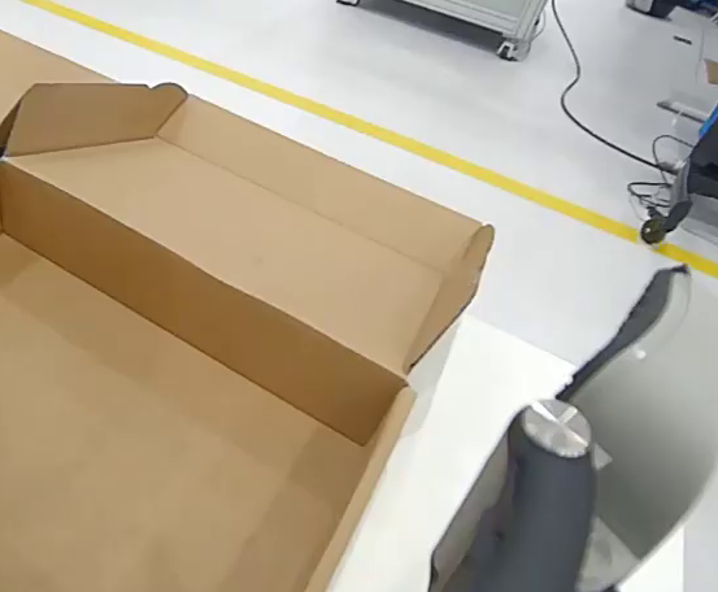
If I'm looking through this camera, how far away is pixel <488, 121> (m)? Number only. 2.470
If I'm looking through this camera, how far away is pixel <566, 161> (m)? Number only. 2.393
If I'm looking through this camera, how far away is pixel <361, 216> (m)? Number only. 0.579
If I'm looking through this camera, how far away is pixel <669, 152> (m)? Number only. 2.720
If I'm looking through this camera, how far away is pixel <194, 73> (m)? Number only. 2.066
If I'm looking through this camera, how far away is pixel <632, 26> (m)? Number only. 4.175
